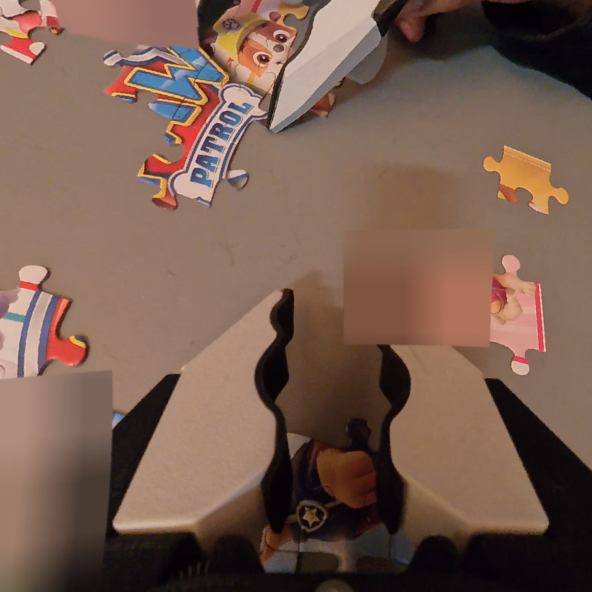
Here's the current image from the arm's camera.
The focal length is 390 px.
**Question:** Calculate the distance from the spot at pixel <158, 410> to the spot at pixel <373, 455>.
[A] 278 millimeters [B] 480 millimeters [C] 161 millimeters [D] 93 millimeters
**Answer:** [D] 93 millimeters

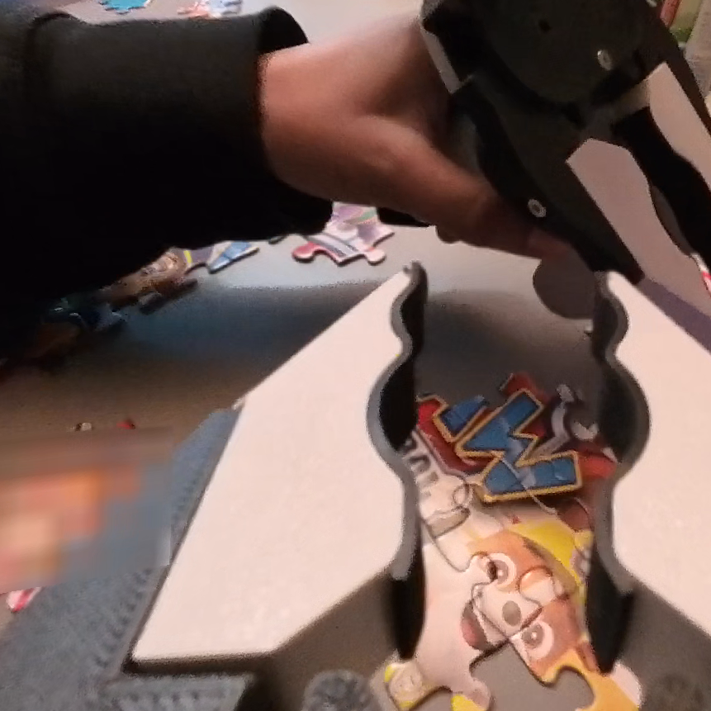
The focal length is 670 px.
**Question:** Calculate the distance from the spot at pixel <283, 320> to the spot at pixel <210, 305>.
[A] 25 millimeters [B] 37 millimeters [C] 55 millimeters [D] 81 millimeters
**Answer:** [B] 37 millimeters

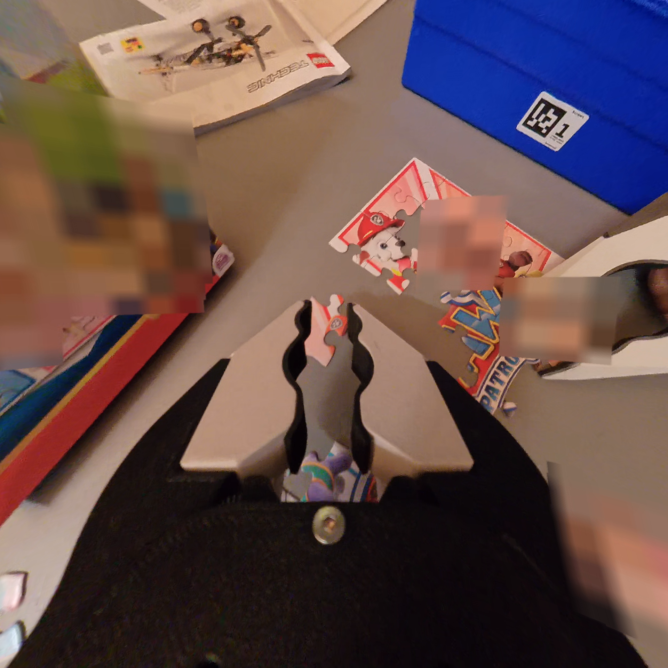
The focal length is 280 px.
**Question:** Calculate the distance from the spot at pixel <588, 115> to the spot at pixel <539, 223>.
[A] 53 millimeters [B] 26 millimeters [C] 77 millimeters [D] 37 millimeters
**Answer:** [C] 77 millimeters

